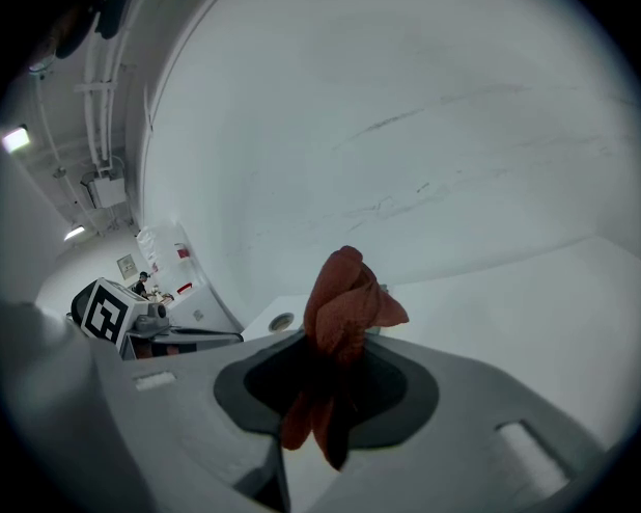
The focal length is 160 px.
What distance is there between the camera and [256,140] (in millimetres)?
340

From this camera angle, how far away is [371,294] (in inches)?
4.00

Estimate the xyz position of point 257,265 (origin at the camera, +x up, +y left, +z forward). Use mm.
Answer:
(-32, 228, 545)

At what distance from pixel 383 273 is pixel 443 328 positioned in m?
0.174

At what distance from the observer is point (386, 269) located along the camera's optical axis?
32.7cm

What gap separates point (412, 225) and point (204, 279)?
1.170 m

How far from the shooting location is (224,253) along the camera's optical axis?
64.1cm

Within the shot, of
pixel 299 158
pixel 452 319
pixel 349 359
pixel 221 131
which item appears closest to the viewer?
pixel 349 359

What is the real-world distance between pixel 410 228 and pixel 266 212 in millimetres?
370

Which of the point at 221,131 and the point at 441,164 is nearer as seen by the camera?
the point at 441,164

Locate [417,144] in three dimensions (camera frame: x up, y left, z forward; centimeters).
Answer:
(19.2, -16.7, 20.9)

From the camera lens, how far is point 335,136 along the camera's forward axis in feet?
0.863

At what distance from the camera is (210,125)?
1.258 feet

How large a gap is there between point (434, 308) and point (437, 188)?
20.7cm

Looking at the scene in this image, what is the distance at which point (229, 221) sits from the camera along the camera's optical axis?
529mm

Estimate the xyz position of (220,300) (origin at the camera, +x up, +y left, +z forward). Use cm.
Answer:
(-29.7, 67.1, 92.9)

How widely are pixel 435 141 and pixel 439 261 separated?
0.221 metres

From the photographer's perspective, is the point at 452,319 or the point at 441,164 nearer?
the point at 452,319

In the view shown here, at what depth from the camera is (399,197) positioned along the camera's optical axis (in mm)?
262

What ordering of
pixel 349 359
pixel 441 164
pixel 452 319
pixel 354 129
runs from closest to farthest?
pixel 349 359 → pixel 452 319 → pixel 441 164 → pixel 354 129

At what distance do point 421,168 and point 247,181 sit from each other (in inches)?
17.36

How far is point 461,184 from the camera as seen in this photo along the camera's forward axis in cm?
19.9

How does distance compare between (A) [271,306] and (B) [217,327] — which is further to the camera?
(B) [217,327]
